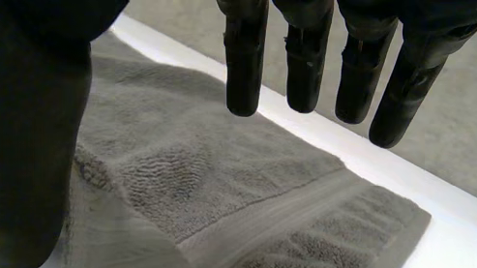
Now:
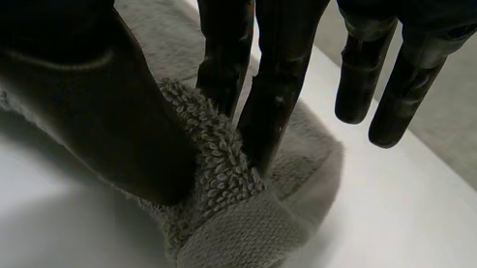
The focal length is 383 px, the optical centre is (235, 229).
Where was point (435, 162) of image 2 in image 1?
out of view
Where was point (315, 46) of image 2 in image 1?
[411, 163]
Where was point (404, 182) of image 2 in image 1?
out of view
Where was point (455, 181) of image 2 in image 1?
out of view
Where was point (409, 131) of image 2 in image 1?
out of view
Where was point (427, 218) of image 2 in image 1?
out of view
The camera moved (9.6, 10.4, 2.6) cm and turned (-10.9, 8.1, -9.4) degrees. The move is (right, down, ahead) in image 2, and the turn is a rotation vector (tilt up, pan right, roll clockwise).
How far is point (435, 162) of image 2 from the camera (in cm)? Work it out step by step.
In image 1: out of view, so can't triangulate
Estimated depth ≈ 53.5 cm
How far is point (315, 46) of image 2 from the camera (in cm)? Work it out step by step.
In image 1: (411, 163)
Lens distortion: small
With the camera's turn undone = (411, 163) rotated by (10.9, -8.1, 9.4) degrees = (369, 116)
Shift in y = 116 - 46 = 70 px
Pixels from centre = 116 - 229 = -113 px
Depth = (focal length × move down - pixels from centre × move ahead) / shift = (383 × 10.4 - (-113) × 2.6) / 70 = (3983.2 - (-293.8)) / 70 = 4277 / 70 = 61.1 cm
